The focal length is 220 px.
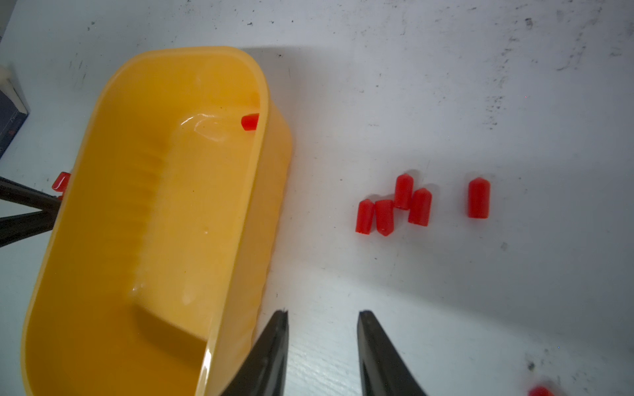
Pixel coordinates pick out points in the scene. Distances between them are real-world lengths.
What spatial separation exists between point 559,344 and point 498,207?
7.7 centimetres

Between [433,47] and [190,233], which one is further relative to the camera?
[190,233]

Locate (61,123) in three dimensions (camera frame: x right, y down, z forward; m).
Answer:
(-0.348, -0.093, 0.302)

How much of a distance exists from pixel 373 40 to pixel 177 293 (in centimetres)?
27.2

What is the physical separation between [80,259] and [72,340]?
0.056 m

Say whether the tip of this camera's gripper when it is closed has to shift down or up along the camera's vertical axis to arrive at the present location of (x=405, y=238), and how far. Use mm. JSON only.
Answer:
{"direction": "up", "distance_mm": 23}

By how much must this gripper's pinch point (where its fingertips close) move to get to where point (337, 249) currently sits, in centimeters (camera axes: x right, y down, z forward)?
(1.5, -1.3, 7.5)

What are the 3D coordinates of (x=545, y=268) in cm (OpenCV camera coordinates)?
(13.8, 4.1, 13.5)

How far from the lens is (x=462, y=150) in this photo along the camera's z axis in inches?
6.24

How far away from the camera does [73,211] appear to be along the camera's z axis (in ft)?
0.561

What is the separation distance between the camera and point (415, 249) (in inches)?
6.14

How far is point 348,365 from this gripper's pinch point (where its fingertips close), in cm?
8.7

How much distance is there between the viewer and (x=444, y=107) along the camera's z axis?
0.547 ft

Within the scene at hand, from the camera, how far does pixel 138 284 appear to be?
0.705 ft

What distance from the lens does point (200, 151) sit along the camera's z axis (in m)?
0.221

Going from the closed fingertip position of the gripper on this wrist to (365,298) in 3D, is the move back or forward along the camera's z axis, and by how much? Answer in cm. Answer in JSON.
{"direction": "forward", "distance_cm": 6.4}

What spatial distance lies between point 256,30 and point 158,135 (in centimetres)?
14.0

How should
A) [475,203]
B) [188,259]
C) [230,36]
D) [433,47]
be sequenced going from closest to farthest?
[475,203]
[433,47]
[188,259]
[230,36]

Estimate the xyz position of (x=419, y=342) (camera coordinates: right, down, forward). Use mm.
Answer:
(67, 89, 146)

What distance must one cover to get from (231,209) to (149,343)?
0.431ft

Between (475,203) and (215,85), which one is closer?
(475,203)

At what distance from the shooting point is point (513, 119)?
153mm

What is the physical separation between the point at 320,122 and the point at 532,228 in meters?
0.163

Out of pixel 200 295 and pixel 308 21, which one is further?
pixel 308 21

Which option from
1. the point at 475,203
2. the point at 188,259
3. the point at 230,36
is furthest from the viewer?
the point at 230,36

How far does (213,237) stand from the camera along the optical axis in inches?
7.87

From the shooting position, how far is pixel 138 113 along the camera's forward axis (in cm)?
19.9
